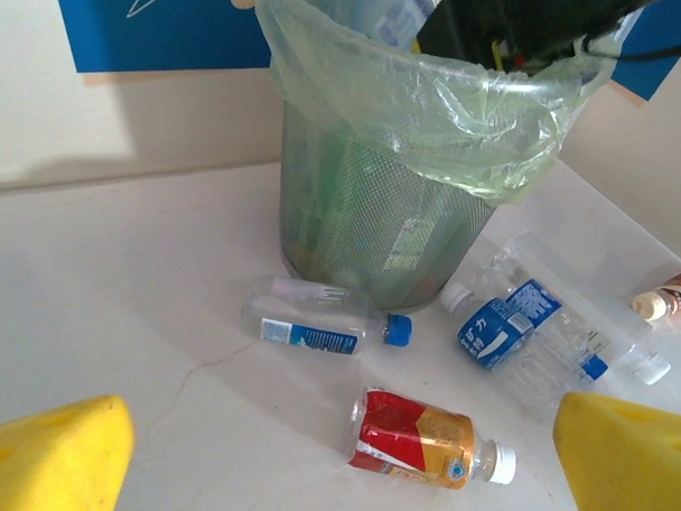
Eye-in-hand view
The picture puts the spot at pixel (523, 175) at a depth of 31 cm.
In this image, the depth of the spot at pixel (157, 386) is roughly 38 cm.
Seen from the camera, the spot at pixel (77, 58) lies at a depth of 47 cm.
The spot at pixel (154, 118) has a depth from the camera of 55 cm.
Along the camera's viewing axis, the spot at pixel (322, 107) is 32 cm out.
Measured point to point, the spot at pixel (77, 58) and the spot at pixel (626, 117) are 84 cm apart.
